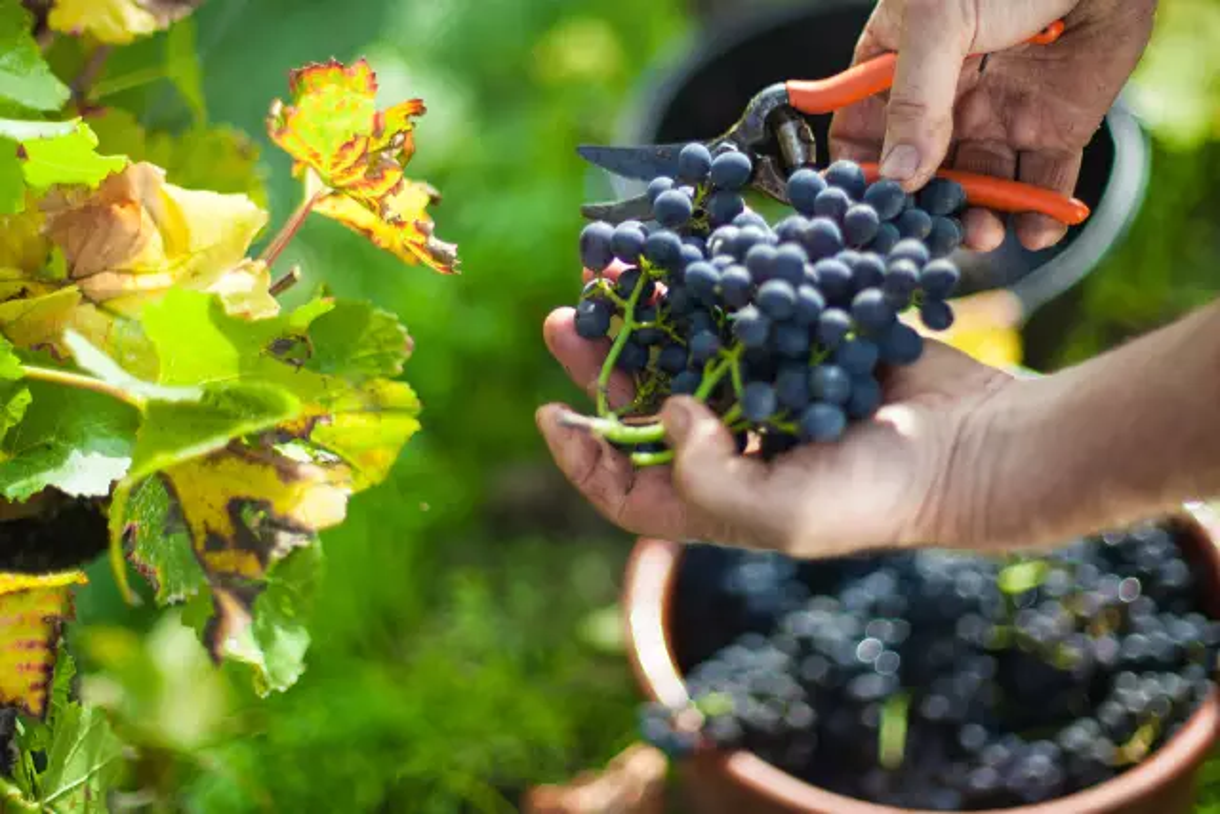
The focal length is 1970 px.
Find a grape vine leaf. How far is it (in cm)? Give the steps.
Location: (147, 237)
Edges: (50, 237), (262, 227)
Apparent span = sqrt((262 - 50)^2 + (237 - 227)^2) = 212 px
Real span ≈ 7.9 cm
Distance = focal length * real span / apparent span = 1970 * 7.9 / 212 = 73.4 cm
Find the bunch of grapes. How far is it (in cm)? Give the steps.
Location: (767, 300)
Edges: (580, 334), (957, 246)
Apparent span = sqrt((957 - 580)^2 + (334 - 246)^2) = 387 px
Real span ≈ 14.0 cm
Distance = focal length * real span / apparent span = 1970 * 14.0 / 387 = 71.3 cm
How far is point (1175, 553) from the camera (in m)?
0.985
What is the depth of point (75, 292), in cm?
71.1
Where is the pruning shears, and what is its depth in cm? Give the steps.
Location: (795, 147)
Edges: (578, 151), (1081, 201)
Apparent span = sqrt((1081 - 578)^2 + (201 - 151)^2) = 505 px
Real span ≈ 21.2 cm
Distance = focal length * real span / apparent span = 1970 * 21.2 / 505 = 82.7 cm
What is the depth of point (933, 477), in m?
0.717
